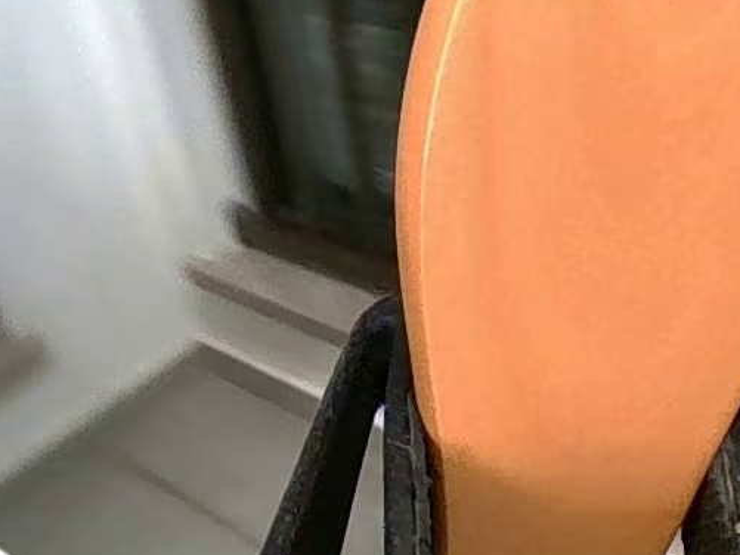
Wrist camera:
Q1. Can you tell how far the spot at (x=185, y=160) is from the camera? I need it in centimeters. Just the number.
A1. 153.8

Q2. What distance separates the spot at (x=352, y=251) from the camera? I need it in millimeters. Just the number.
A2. 1471

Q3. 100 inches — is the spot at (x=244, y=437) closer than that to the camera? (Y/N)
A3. Y

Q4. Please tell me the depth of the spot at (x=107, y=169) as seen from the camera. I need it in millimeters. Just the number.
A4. 1559

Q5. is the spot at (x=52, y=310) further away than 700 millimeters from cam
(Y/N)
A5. Y

